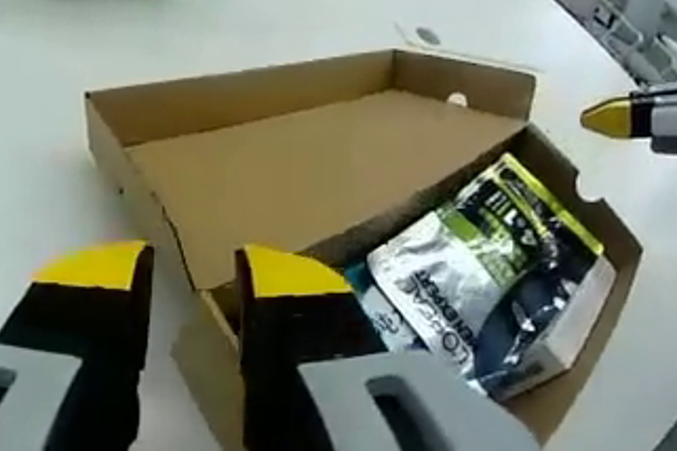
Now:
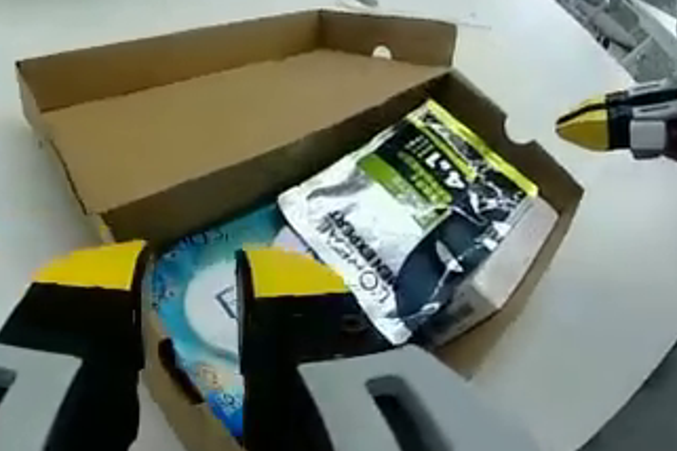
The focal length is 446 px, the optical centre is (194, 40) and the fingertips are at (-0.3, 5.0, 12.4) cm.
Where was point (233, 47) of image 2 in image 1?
[313, 86]
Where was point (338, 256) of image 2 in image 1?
[422, 316]
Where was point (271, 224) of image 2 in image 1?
[358, 282]
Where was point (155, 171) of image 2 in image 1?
[244, 221]
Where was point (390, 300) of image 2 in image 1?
[468, 361]
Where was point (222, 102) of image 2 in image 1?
[309, 149]
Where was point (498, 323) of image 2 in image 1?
[568, 385]
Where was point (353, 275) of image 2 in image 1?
[434, 336]
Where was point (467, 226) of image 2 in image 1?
[539, 285]
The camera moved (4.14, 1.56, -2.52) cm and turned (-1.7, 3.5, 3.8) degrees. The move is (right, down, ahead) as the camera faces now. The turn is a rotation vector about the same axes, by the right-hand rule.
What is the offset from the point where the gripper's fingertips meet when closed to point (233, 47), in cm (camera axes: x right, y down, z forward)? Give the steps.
Match in image 1: (313, 86)
Lens distortion: too large to triangulate
Depth ≈ 38.8 cm
Right of the camera = (x - centre x) · depth / focal length = (233 - 194) · 38.8 / 446 = 3.4 cm
Down from the camera = (y - centre y) · depth / focal length = (47 - 40) · 38.8 / 446 = 0.6 cm
Offset = (right, down, depth) - fingertips = (3.4, 0.6, 38.8) - (-0.3, 5.0, 12.4) = (3.7, -4.4, 26.4) cm
If I closed now, would that point be between the fingertips? no
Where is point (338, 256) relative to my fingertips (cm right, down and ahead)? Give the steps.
Match in image 1: (422, 316)
Lens distortion: too large to triangulate
Depth ≈ 22.2 cm
Right of the camera ≈ 8.1 cm
Down from the camera ≈ 12.2 cm
Offset = (right, down, depth) - fingertips = (8.1, 12.2, 22.2) - (-0.3, 5.0, 12.4) = (8.4, 7.2, 9.8) cm
If I closed now, would that point be between the fingertips? no
